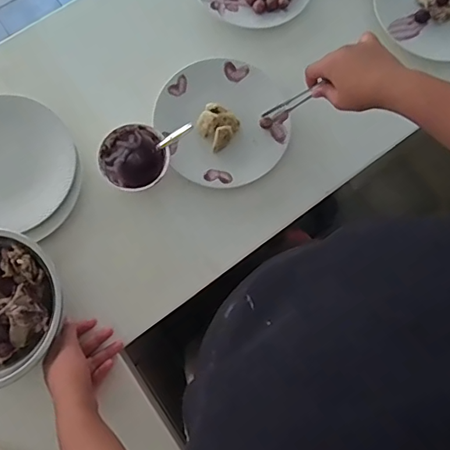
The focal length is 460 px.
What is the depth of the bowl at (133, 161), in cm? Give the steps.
Edge pixels: (96, 156), (169, 156)
Real size ≈ 10.6 cm
Size in pixels = 169 − 96 = 73 px
Depth = focal length × real size / size in pixels = 460 × 10.6 / 73 = 66.8 cm
